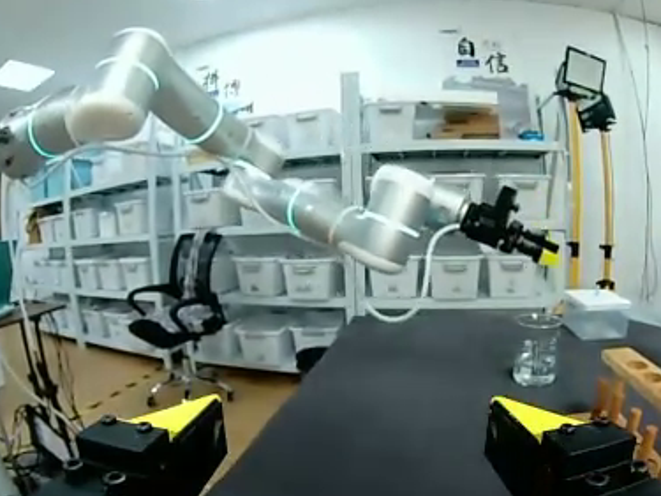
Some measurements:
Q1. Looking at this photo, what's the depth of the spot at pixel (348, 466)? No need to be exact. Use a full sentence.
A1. From the lens, the spot at pixel (348, 466) is about 0.3 meters away.

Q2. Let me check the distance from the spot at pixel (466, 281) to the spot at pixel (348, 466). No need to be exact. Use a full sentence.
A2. The spot at pixel (348, 466) lies at a distance from the spot at pixel (466, 281) of about 1.7 meters.

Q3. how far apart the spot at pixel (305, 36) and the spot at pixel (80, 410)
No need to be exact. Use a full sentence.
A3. The estimated distance from the spot at pixel (80, 410) to the spot at pixel (305, 36) is 3.0 meters.

